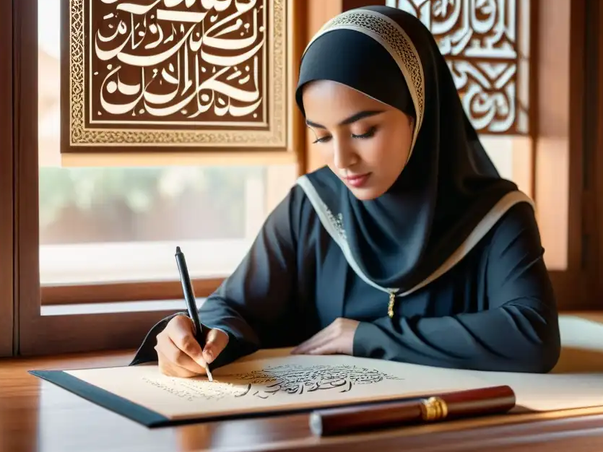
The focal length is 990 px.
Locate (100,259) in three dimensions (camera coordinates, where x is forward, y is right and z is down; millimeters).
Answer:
(2646, -538, 90)

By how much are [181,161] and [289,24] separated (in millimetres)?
486

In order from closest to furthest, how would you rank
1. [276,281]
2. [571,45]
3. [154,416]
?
1. [154,416]
2. [276,281]
3. [571,45]

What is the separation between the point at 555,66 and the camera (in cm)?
297

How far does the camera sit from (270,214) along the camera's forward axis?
236cm

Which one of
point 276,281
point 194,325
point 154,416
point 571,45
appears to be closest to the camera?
point 154,416

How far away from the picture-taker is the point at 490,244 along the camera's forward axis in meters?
2.18

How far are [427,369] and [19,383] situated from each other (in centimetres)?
81

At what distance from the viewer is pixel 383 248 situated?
7.26 feet

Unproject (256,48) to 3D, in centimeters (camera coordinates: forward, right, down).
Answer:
(263, -12, -47)

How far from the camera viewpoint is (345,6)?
260 cm

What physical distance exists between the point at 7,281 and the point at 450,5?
1456 mm

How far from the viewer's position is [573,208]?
2953 millimetres

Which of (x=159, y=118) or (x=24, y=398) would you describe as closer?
(x=24, y=398)

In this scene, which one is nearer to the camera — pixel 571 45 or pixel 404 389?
pixel 404 389

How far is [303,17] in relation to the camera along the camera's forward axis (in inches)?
109

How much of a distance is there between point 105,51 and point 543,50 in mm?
1335

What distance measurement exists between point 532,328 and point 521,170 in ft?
3.72

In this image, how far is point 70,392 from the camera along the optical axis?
182 cm

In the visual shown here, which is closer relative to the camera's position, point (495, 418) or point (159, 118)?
point (495, 418)

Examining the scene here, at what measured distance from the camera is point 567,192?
294 cm

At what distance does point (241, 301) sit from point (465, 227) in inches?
20.9

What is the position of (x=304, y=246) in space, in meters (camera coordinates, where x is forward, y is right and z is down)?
(2.32, 0.01, 0.05)
